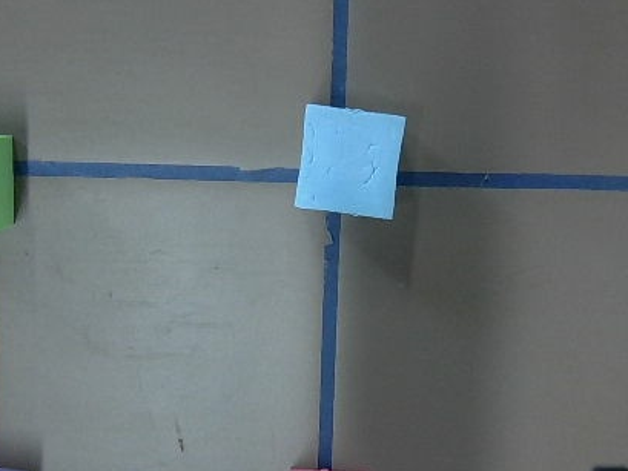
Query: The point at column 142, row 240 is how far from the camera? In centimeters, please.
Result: 48.2
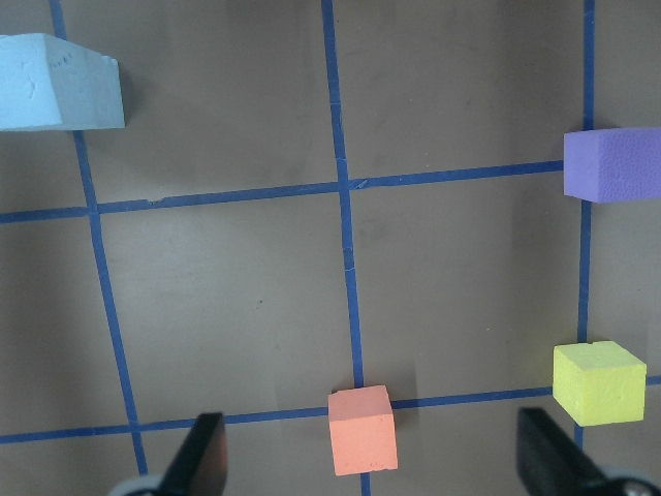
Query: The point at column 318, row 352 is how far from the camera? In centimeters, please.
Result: 49.8
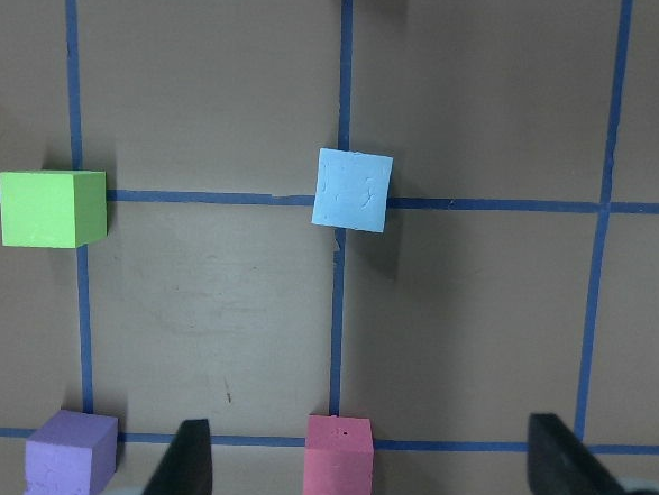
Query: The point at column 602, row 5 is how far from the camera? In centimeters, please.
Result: 44.5
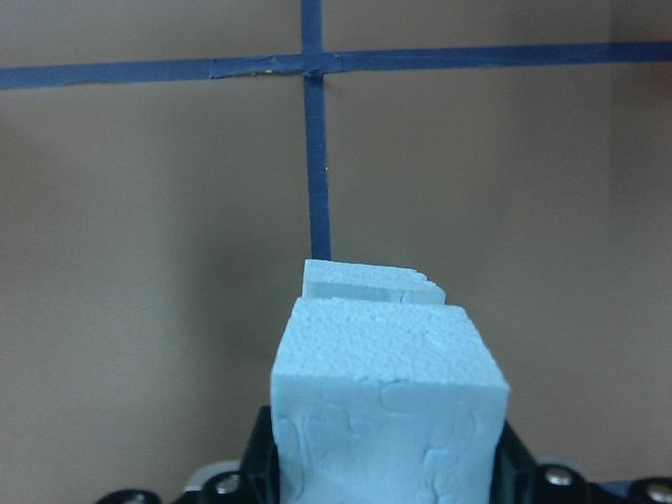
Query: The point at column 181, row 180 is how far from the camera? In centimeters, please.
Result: 24.4
